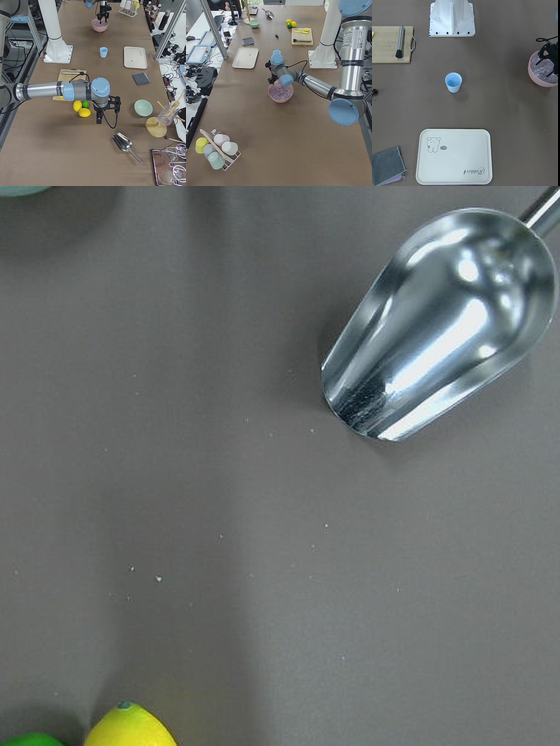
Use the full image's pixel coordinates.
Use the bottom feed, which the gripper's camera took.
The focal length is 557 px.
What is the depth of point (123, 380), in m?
0.381
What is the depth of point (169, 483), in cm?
37.6
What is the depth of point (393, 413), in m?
0.347
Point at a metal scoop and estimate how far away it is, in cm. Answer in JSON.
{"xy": [436, 326], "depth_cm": 34.0}
